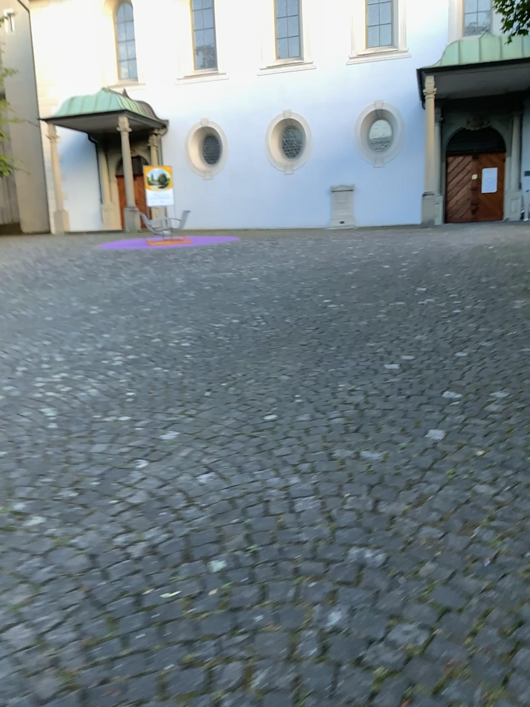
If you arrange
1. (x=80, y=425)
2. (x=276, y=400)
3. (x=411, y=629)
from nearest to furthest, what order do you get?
1. (x=411, y=629)
2. (x=80, y=425)
3. (x=276, y=400)

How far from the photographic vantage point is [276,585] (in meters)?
1.85

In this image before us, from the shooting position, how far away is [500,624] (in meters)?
1.64

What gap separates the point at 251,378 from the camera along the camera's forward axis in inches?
159

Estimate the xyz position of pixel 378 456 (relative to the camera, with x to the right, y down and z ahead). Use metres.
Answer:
(0.53, 0.51, 2.73)

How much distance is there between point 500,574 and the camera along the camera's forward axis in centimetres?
185

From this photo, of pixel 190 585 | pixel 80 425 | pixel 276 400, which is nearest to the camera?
pixel 190 585

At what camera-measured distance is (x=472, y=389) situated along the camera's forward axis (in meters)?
3.45

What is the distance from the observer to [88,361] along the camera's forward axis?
4.68 meters

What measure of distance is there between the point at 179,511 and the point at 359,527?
70 cm

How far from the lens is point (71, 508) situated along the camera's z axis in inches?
94.6

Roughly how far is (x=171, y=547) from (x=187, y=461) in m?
0.72

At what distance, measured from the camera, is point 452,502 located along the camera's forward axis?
2.28 meters

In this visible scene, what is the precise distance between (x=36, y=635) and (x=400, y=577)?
1.10 m

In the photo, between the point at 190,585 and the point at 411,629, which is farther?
the point at 190,585

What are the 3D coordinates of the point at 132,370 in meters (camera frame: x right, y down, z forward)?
(-0.97, 0.18, 4.38)

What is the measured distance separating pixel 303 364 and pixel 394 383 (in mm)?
781

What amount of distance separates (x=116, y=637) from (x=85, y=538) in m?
0.58

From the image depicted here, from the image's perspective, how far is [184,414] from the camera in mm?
3408

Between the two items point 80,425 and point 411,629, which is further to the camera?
point 80,425

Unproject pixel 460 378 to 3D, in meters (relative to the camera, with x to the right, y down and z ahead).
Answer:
(1.22, 0.20, 3.67)

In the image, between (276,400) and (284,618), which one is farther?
(276,400)

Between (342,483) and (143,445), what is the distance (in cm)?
108
